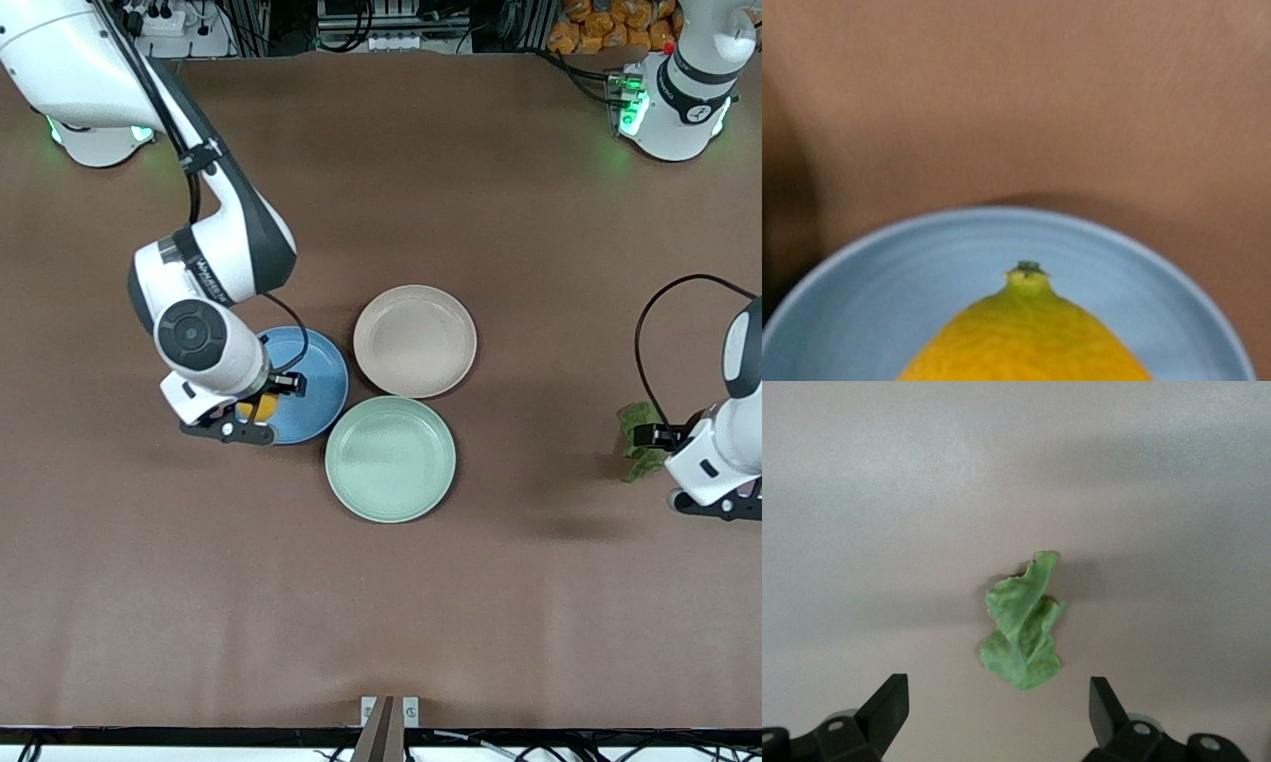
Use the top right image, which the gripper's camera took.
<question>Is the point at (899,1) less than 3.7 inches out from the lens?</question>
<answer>No.</answer>
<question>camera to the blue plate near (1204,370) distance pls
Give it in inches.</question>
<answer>8.4</answer>
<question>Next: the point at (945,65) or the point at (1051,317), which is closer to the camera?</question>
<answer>point at (1051,317)</answer>
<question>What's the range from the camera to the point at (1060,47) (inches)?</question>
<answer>8.4</answer>
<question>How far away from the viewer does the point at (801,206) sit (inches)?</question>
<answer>9.1</answer>
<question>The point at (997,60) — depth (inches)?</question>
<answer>8.5</answer>
